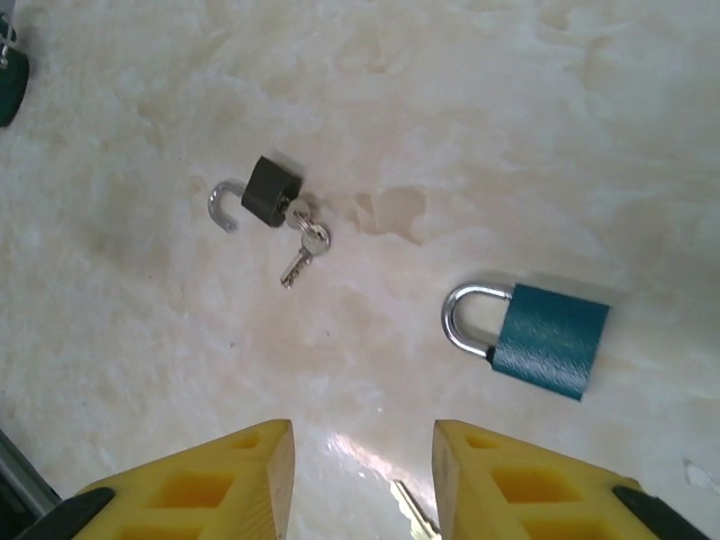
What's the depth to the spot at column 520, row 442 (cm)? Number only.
7.8

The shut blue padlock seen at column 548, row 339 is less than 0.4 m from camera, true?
Yes

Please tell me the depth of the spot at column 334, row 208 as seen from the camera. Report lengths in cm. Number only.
23.8

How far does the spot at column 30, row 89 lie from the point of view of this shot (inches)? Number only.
17.1

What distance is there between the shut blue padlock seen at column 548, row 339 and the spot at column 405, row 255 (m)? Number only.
0.077

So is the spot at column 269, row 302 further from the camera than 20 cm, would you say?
Yes

